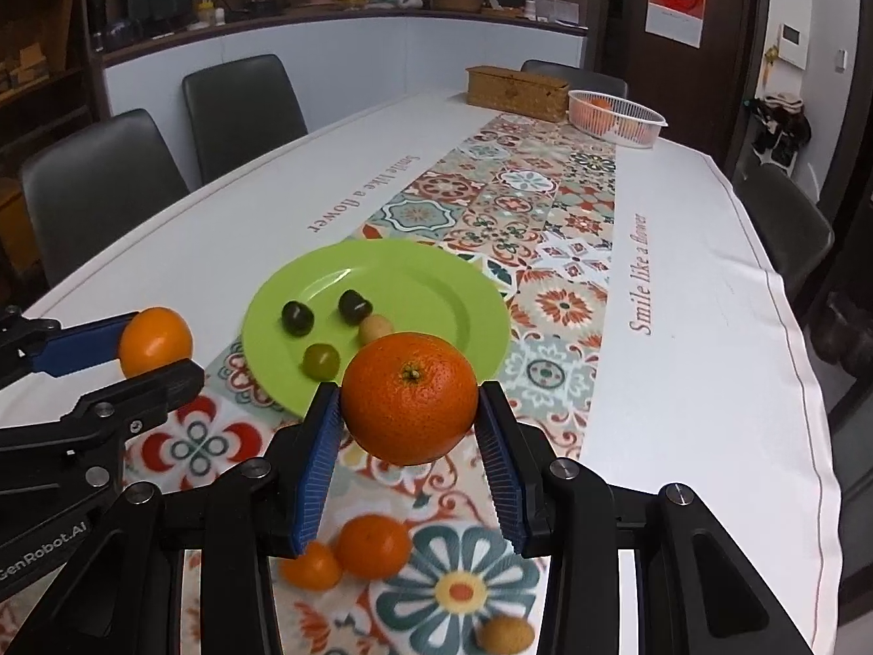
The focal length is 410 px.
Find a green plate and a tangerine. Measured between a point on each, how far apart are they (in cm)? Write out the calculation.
Green plate: at (430, 291), depth ≈ 37.3 cm
Tangerine: at (408, 389), depth ≈ 10.3 cm
Offset across the image ≈ 2.8 cm
Depth offset = 37.3 - 10.3 = 27.0 cm
Total distance = √(offset across the image² + depth offset²) = √(2.8² + 27.0²) = 27.1 cm
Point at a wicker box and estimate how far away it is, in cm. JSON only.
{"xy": [506, 90], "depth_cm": 91.3}
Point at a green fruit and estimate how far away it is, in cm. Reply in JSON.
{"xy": [321, 362], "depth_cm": 27.9}
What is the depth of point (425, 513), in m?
0.219
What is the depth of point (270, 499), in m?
0.070
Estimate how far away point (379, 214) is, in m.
0.500
